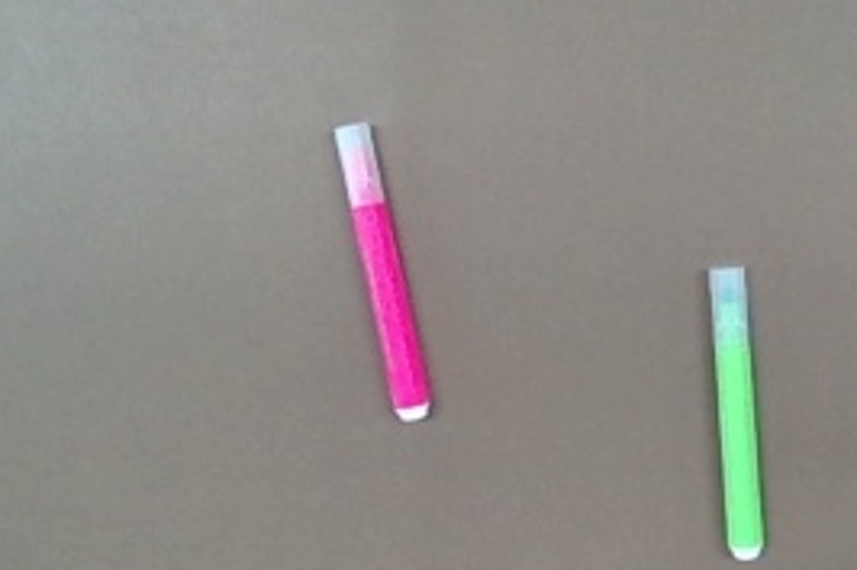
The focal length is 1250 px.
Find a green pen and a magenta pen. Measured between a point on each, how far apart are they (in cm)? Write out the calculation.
Green pen: at (726, 281), depth ≈ 55.4 cm
Magenta pen: at (356, 143), depth ≈ 55.1 cm
Difference in the image plane ≈ 17.5 cm
Depth difference = 55.4 - 55.1 = 0.3 cm
Total distance = √(difference in the image plane² + depth difference²) = √(17.5² + 0.3²) = 17.5 cm
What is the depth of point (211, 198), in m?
0.559
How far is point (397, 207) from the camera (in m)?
0.557
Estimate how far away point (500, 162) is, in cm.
55.3
